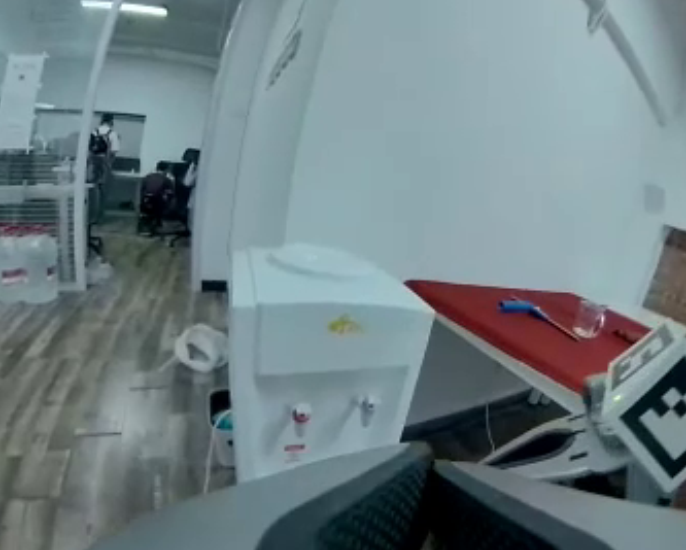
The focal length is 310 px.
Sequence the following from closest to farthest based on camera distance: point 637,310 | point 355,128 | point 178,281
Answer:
point 355,128
point 637,310
point 178,281

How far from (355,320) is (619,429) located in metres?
0.34

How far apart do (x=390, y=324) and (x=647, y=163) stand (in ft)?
8.01

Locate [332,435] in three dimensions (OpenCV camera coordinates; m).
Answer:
(-0.028, 0.281, 0.512)

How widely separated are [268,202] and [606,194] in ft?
5.73

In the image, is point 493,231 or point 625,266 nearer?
point 493,231

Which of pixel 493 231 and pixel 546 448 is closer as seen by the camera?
pixel 546 448

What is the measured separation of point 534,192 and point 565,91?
480mm

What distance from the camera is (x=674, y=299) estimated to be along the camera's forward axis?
4.905 feet

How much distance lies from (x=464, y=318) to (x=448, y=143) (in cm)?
55.1

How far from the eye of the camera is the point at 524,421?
1391mm

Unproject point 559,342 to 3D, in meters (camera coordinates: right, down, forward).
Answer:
(0.541, 0.166, 0.642)

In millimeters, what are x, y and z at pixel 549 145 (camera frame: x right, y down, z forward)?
(814, -572, 1064)

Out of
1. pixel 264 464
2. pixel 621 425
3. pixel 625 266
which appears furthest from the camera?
pixel 625 266

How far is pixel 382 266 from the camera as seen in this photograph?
0.94 metres

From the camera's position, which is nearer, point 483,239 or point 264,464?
point 264,464

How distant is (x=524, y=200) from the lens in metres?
1.10

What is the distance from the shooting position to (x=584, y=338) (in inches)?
27.40

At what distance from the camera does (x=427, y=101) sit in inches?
32.96

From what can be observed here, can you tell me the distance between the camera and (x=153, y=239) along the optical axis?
4.18m

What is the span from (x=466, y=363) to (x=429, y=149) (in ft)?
3.00

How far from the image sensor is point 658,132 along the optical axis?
4.719ft

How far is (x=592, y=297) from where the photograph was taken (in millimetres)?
1490
